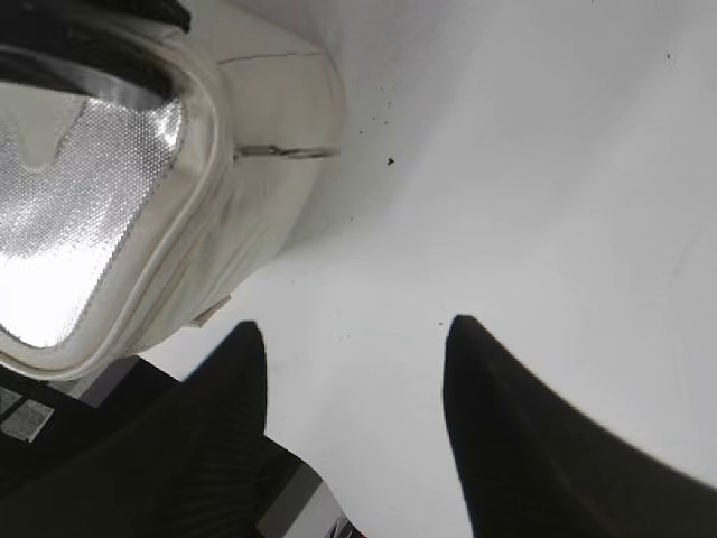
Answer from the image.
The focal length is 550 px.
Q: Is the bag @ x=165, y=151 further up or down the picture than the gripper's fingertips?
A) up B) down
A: A
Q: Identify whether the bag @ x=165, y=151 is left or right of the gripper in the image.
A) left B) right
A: A
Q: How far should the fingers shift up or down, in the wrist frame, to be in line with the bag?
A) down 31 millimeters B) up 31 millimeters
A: B
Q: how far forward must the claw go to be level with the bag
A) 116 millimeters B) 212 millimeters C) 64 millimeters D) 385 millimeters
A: C
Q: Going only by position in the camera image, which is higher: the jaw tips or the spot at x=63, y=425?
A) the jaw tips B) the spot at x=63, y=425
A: A
